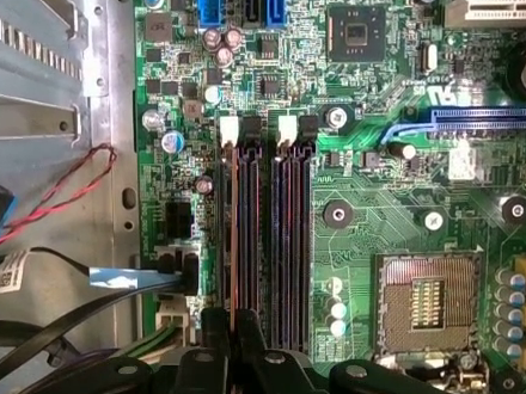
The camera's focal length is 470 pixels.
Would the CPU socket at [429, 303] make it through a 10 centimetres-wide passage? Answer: yes
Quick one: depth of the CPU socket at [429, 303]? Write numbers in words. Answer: twenty centimetres
